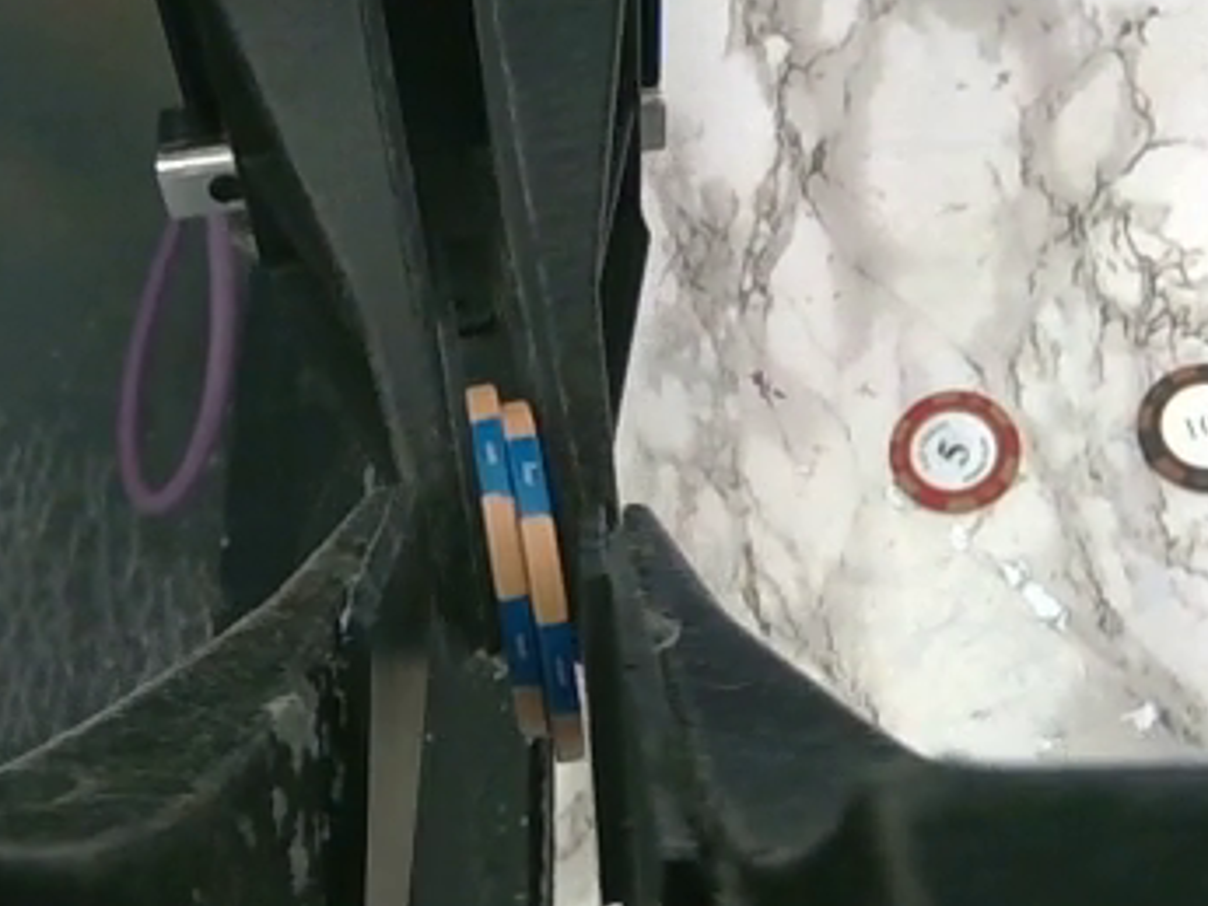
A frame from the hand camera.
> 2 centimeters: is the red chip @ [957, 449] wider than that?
Yes.
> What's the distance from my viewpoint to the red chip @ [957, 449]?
16.9 inches.
